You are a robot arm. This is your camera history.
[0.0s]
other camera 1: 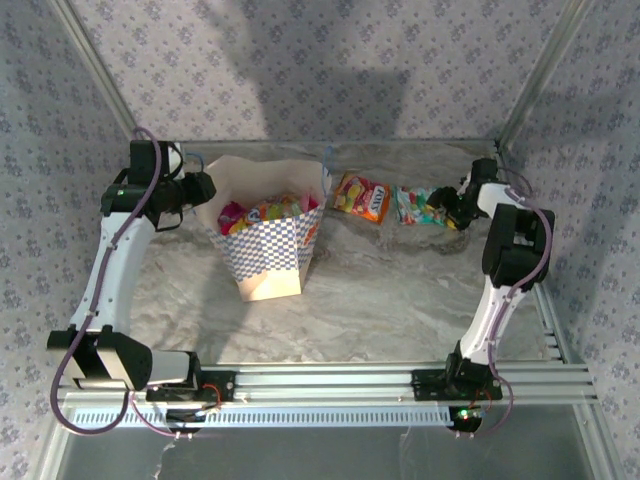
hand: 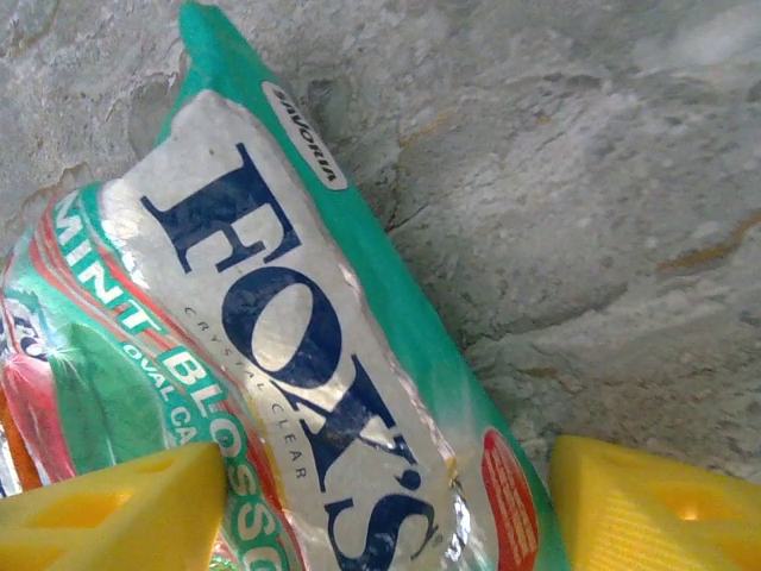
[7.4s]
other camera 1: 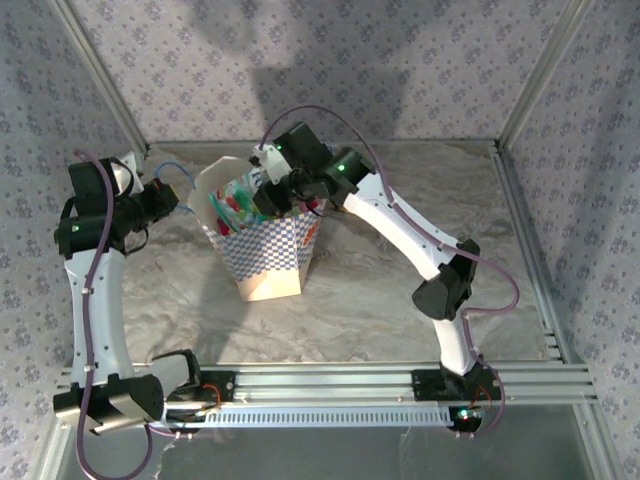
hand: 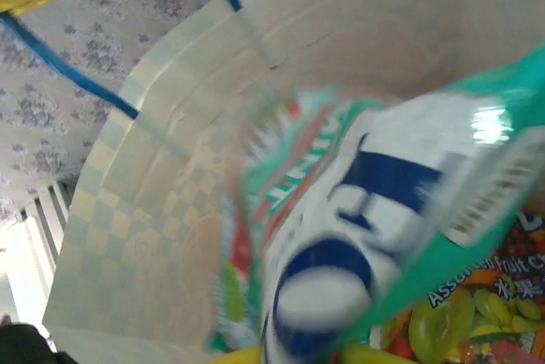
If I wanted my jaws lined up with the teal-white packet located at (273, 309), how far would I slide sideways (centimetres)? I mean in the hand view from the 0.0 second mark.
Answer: left by 2 cm
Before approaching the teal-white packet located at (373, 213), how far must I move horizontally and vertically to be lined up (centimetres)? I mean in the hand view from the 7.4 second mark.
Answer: right by 1 cm, up by 4 cm
